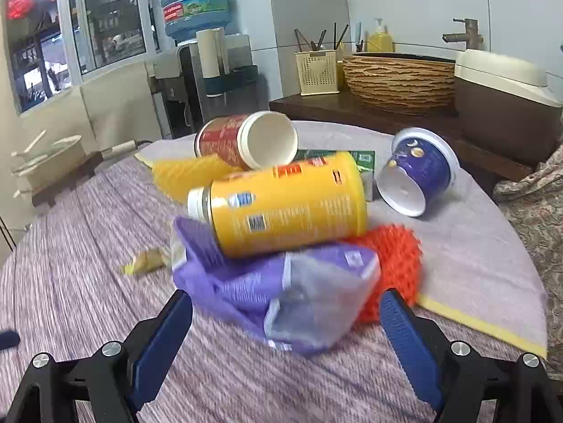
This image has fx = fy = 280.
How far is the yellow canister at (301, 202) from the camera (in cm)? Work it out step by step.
True span ~ 11.2 cm
Opposite edges: (209, 222), (363, 190)
Span in pixels = sqrt((363 - 209)**2 + (222 - 190)**2) = 157 px
Distance from the camera = focal length * true span / span in pixels = 280 * 11.2 / 157 = 20.0 cm
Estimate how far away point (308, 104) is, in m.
0.769
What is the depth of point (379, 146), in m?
0.435
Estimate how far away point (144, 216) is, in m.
0.357
